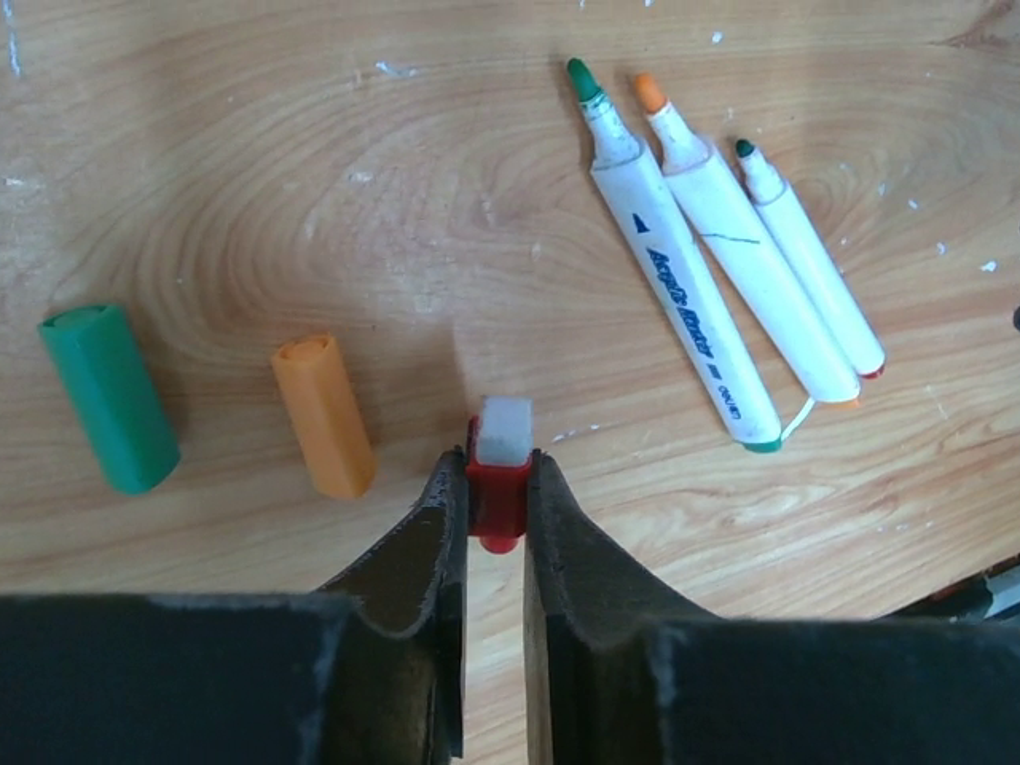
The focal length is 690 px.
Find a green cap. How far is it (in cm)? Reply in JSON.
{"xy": [85, 333], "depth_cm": 10.7}
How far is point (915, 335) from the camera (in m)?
0.20
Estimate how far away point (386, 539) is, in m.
0.10
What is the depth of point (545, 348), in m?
0.15
